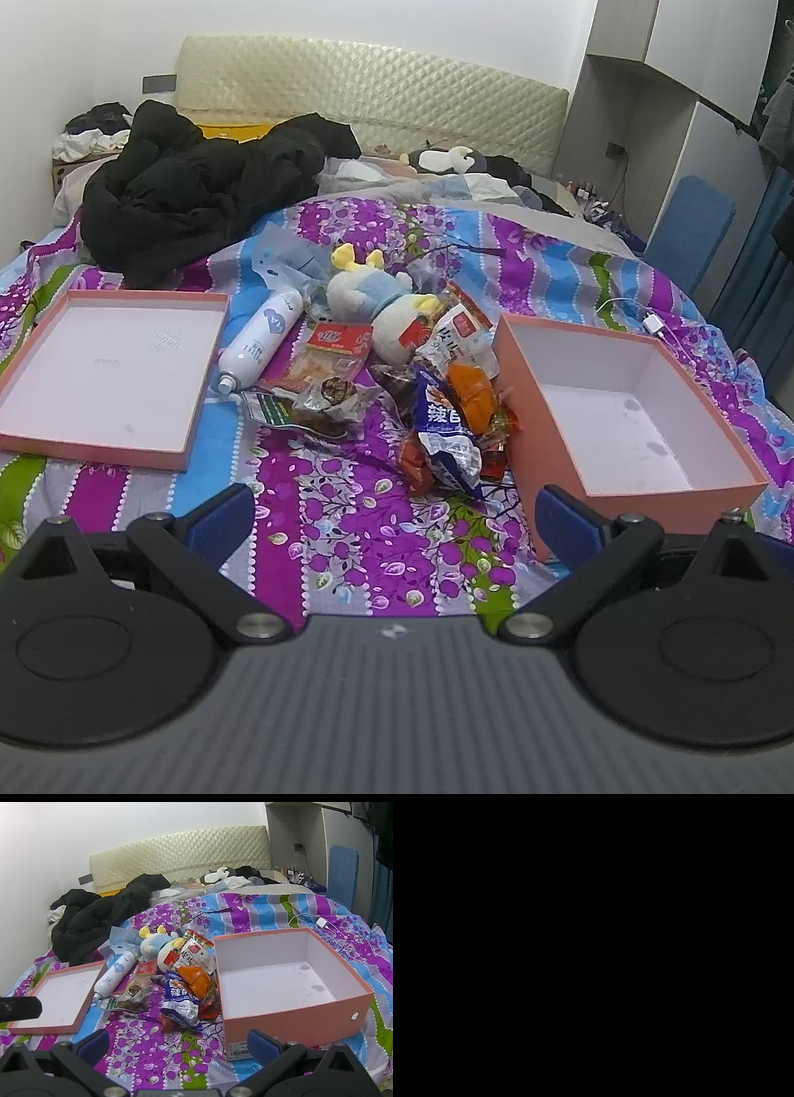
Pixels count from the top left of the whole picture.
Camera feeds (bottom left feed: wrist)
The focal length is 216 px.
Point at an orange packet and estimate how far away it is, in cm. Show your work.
Position in the image: (195, 980)
Endpoints: (187, 966), (207, 993)
Size in pixels = √((207 - 187)² + (993 - 966)²) = 34 px
Physical size ≈ 8.6 cm
Distance = focal length · physical size / size in pixels = 216 · 8.6 / 34 = 54.6 cm
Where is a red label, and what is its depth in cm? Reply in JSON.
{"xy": [194, 947], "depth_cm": 61.7}
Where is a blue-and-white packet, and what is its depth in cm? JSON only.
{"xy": [181, 1003], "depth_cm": 50.2}
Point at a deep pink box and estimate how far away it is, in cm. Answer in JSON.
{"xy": [291, 985], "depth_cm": 54.6}
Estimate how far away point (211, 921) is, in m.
0.864
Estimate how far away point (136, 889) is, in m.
1.065
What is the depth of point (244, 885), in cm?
136.2
